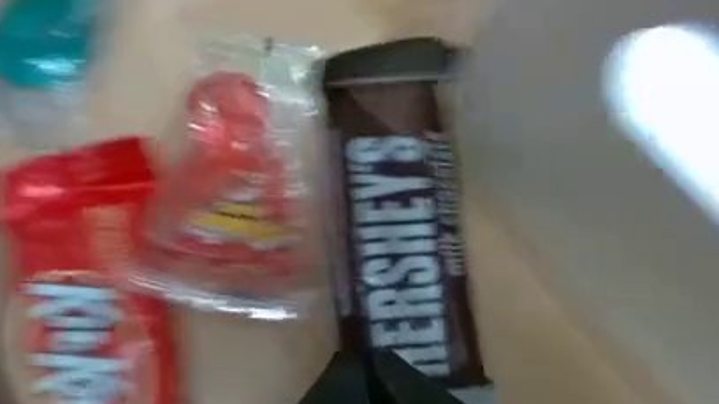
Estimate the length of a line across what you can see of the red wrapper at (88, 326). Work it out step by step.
Actual size ≈ 3.1 cm
Endpoints: (6, 338), (169, 316)
Size in pixels = √((169 - 6)² + (338 - 316)²) = 164 px
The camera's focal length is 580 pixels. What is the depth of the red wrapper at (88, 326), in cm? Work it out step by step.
Depth = focal length · actual size / size in pixels = 580 · 3.1 / 164 = 11.0 cm
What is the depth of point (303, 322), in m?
0.117
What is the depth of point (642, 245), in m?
0.096
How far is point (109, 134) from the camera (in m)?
0.135
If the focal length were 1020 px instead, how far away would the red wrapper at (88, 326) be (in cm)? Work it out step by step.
Depth = focal length · actual size / size in pixels = 1020 · 3.1 / 164 = 19.3 cm
